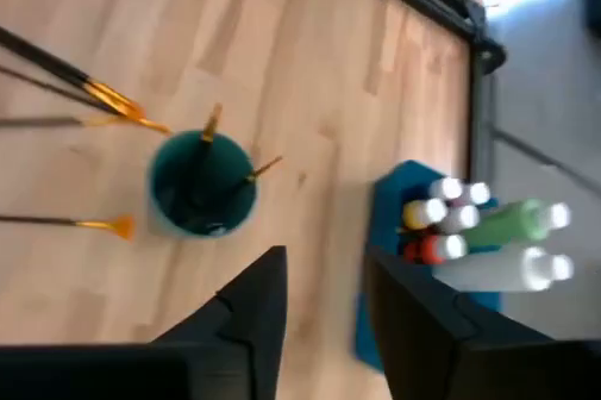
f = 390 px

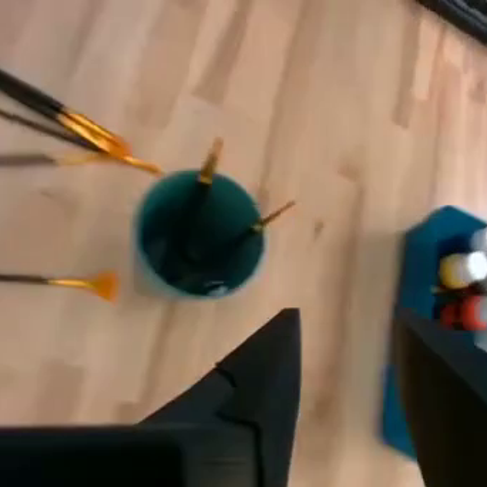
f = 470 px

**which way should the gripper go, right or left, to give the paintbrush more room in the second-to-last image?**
right

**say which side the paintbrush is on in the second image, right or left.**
left

